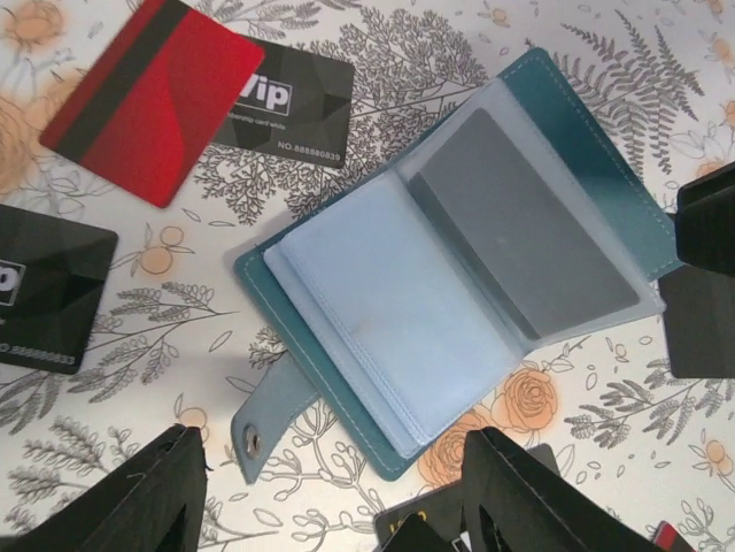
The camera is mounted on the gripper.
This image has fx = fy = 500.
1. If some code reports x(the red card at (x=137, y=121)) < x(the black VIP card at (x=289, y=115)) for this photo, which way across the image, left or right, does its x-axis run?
right
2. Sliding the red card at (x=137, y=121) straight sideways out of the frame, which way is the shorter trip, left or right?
left
